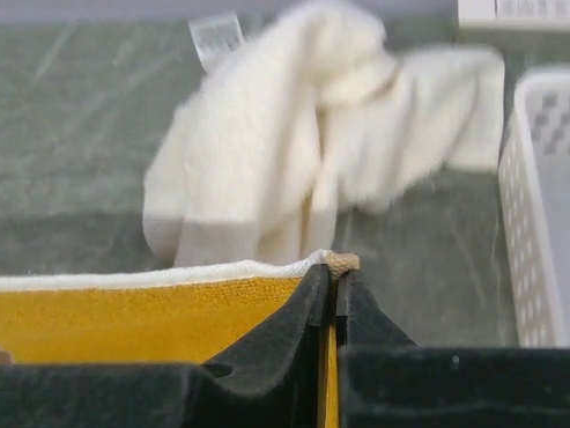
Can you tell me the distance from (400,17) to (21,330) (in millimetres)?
325

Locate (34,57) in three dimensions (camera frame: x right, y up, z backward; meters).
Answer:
(-0.193, 0.122, -0.421)

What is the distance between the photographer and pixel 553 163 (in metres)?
0.31

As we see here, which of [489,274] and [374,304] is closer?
[374,304]

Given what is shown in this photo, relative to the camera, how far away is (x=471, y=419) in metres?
0.03

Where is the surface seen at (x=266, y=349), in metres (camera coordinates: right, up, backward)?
(-0.003, -0.023, -0.086)

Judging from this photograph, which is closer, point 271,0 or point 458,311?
point 458,311

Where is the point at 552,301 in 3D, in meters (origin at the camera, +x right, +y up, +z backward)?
(0.117, -0.038, -0.206)

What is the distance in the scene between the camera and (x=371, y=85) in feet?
1.00

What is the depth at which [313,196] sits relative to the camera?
0.926ft

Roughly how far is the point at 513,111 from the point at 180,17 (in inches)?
10.98

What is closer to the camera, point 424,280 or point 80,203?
point 424,280

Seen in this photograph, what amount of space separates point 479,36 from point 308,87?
0.14 metres

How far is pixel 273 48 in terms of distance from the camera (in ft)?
0.90

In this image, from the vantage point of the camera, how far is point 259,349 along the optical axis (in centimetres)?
8.6

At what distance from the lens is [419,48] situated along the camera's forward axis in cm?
36.8

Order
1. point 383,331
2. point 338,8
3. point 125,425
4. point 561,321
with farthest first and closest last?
1. point 338,8
2. point 561,321
3. point 383,331
4. point 125,425

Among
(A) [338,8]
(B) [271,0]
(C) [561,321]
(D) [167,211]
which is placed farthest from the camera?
(B) [271,0]

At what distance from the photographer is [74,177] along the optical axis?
1.216ft

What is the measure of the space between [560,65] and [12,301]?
0.36 metres

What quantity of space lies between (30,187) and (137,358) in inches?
8.37

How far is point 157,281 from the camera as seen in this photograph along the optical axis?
198 millimetres

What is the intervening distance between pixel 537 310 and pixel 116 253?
0.26 meters
